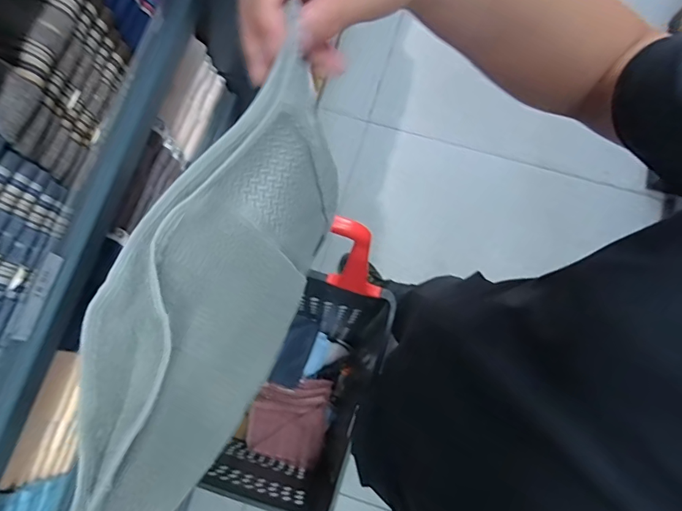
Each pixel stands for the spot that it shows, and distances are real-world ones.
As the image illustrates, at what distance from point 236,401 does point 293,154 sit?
17.6 cm

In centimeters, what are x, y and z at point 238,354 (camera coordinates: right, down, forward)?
(-7.1, 6.8, 31.0)

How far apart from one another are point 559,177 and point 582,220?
186mm

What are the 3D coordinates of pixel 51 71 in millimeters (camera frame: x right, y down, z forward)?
(-287, -182, 440)

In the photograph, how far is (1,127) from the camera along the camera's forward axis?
1.311 ft

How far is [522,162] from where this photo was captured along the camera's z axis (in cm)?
181.0

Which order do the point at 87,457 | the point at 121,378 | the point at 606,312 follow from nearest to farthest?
1. the point at 87,457
2. the point at 121,378
3. the point at 606,312

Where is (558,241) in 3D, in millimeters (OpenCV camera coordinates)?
(827, -55, 1784)

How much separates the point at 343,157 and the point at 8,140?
143.0 centimetres

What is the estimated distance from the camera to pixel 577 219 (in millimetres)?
1767

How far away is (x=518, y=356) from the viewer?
321mm

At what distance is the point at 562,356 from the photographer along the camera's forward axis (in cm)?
28.7

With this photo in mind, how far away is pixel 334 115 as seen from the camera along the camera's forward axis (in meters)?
1.80

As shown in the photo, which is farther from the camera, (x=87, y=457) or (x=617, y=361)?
(x=617, y=361)

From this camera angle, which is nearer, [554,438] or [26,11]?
[554,438]

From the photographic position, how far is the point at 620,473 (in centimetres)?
21.1

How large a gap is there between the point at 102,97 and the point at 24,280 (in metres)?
0.23

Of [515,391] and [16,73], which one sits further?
[16,73]

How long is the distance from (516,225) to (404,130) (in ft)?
1.90

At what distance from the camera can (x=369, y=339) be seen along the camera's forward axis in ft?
4.47

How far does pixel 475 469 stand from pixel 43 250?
494 mm

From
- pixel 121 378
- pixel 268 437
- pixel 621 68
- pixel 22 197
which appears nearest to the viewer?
pixel 121 378

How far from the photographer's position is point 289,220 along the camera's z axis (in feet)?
0.92
